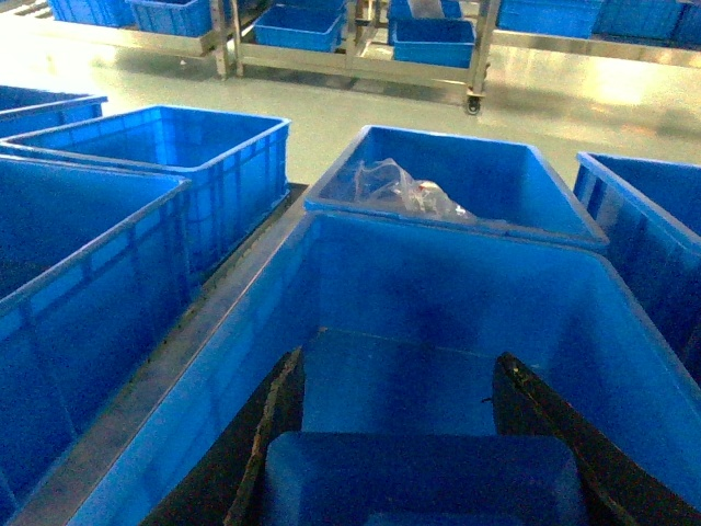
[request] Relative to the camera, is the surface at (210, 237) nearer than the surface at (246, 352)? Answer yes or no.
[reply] no
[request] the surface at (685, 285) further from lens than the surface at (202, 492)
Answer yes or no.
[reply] yes
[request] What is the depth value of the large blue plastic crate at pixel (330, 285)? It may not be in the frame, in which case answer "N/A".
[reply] 534 mm
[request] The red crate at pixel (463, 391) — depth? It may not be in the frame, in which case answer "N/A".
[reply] N/A
